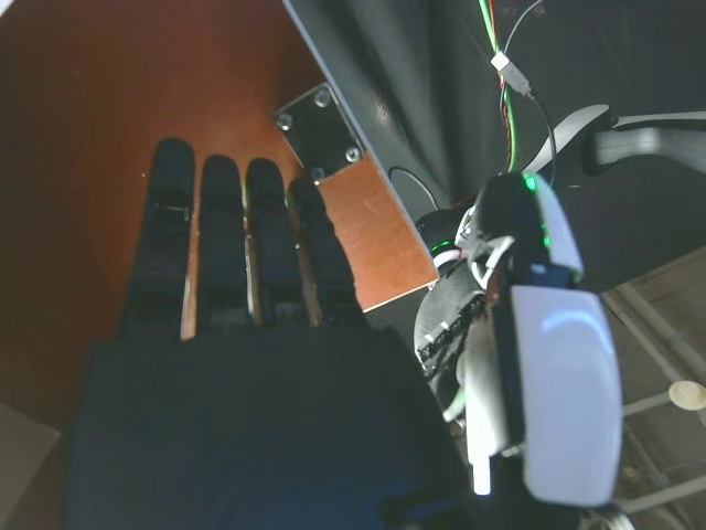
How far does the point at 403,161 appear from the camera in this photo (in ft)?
2.62

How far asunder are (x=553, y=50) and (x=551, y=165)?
441mm

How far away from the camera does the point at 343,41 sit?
65.5 centimetres

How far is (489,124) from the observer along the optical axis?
0.78 metres

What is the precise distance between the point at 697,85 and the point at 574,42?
379 millimetres

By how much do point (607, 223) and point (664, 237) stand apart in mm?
220

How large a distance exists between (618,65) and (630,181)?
0.957 feet

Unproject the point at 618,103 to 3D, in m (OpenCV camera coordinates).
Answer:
(0.624, -0.431, 0.796)

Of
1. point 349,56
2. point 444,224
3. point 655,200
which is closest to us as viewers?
point 444,224

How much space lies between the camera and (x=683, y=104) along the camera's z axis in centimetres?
81.8

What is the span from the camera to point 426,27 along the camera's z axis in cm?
66.3

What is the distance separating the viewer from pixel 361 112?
28.76 inches

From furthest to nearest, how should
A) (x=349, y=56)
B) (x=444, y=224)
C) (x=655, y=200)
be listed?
(x=655, y=200), (x=349, y=56), (x=444, y=224)

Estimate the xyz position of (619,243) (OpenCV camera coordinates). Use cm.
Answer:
(76.5, -12.1, 98.9)

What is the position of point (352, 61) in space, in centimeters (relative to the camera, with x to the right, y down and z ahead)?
(-0.5, -43.8, 67.7)

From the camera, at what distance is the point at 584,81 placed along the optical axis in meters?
0.76

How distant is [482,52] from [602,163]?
0.38 metres

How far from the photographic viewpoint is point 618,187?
0.89 meters

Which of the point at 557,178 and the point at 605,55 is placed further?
the point at 605,55

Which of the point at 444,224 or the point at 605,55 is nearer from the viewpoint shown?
the point at 444,224

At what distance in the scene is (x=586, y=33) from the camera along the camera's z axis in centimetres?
71.5

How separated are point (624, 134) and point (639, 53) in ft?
1.62
